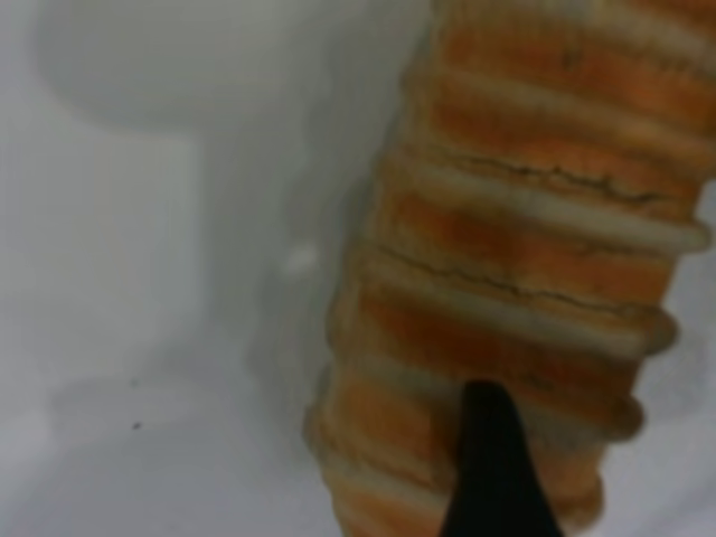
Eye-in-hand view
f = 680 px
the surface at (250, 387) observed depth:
15.8 cm
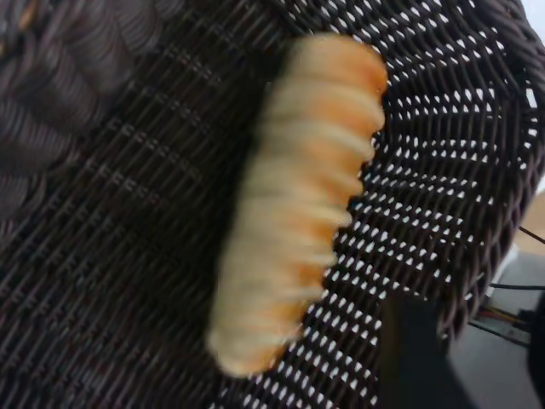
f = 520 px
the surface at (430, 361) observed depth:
9.4 cm
